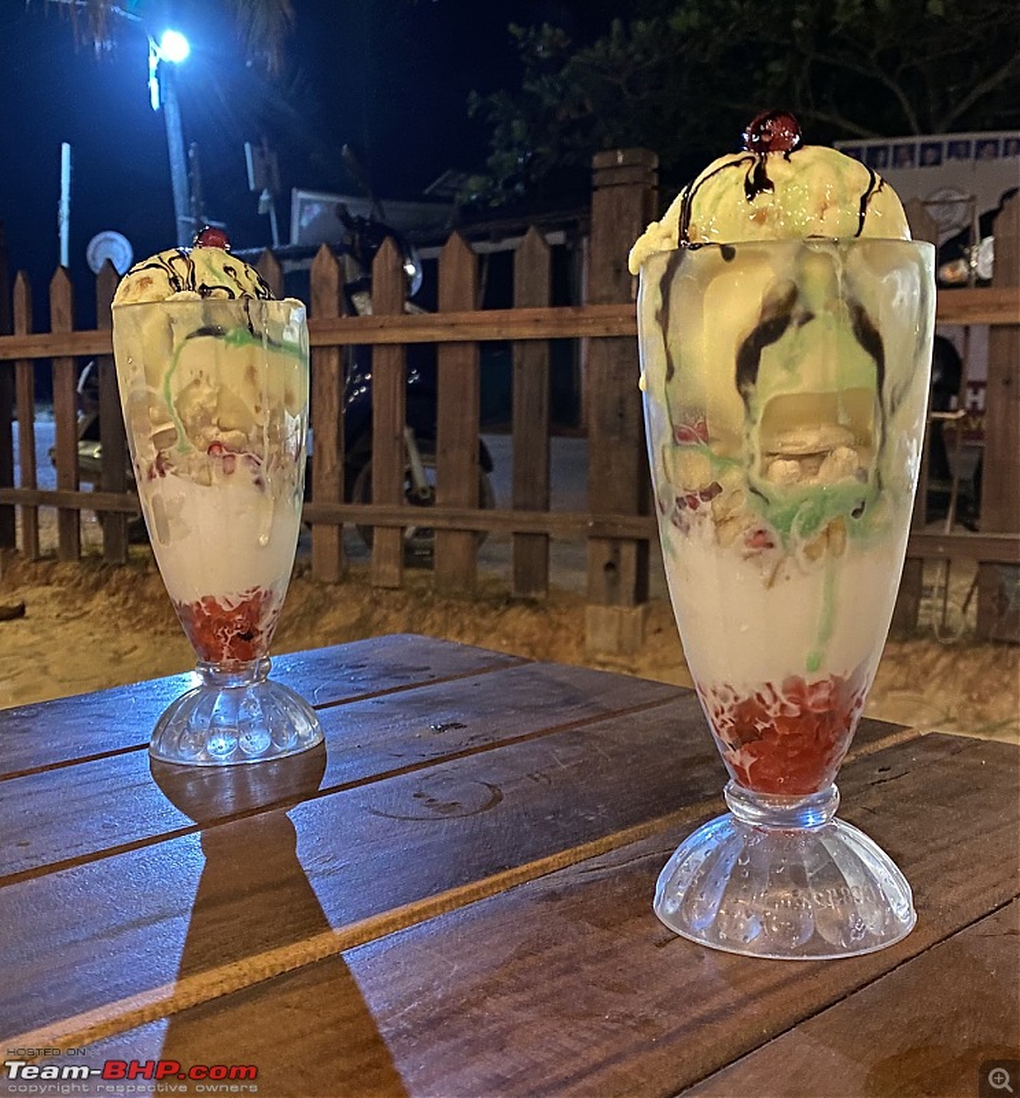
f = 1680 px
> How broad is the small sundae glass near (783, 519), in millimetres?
Something like 64 mm.
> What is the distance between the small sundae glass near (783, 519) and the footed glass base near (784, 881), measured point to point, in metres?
Best guess: 0.096 m.
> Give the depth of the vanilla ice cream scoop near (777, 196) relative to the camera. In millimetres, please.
Depth: 432 mm.
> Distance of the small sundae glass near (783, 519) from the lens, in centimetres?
About 43.2 cm from the camera.
